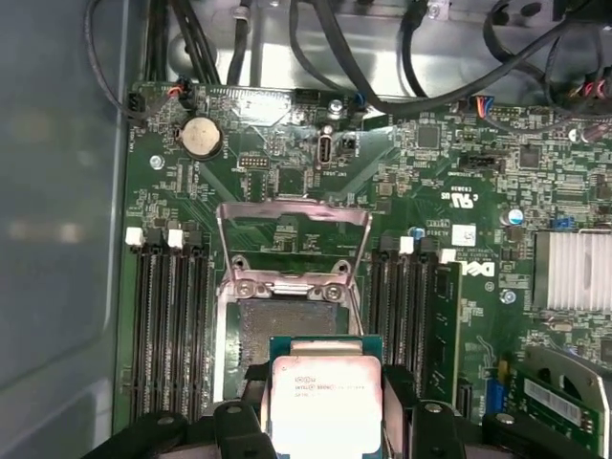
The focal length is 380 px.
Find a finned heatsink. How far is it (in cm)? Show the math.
Location: (572, 279)
Endpoints: (572, 232), (572, 310)
Apparent span = 310 - 232 = 78 px
Actual span ~ 4.1 cm
Depth = focal length * actual span / apparent span = 380 * 4.1 / 78 = 20.0 cm
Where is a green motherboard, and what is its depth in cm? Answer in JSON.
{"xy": [438, 177], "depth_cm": 20.9}
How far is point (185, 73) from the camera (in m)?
0.219
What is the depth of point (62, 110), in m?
0.148
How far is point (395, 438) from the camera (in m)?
0.117
